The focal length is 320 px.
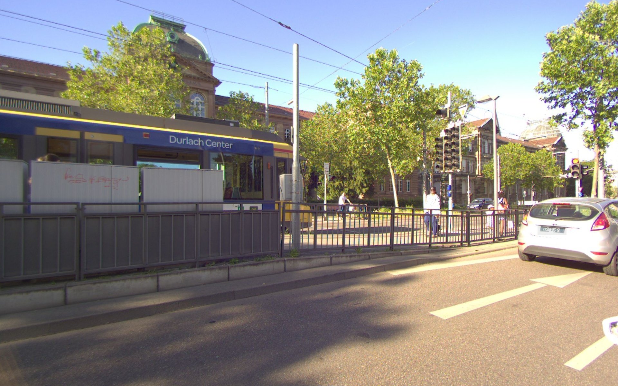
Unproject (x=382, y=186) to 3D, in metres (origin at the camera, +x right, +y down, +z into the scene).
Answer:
(12.13, -1.45, 54.16)

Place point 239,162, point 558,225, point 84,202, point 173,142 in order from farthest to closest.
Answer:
point 239,162 → point 173,142 → point 558,225 → point 84,202

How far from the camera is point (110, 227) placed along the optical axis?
413 centimetres

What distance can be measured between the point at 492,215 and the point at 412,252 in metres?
4.54

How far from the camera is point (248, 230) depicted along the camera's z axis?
521 cm

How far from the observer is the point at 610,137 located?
16133mm

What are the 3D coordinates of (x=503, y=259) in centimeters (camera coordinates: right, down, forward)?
(435, 140, 719)

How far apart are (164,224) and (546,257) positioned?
27.1ft

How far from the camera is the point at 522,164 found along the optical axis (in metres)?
63.0

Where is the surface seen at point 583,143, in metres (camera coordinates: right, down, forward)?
(15.61, -2.85, 18.15)

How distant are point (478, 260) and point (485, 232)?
17.6ft

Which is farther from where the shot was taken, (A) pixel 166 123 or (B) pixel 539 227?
(A) pixel 166 123

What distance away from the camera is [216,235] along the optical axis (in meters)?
4.90

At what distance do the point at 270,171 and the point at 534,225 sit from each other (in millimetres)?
6762

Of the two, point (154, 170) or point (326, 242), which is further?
point (326, 242)

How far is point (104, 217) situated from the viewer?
4.10 meters

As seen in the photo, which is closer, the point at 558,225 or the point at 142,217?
the point at 142,217

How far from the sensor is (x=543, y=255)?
7587mm

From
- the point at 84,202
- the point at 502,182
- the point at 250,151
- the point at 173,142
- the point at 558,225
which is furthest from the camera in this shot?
the point at 502,182

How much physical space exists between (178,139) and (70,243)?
15.3 feet

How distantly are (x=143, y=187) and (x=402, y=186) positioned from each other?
55.4 meters

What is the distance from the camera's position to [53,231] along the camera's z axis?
149 inches

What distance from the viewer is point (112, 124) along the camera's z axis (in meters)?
7.26
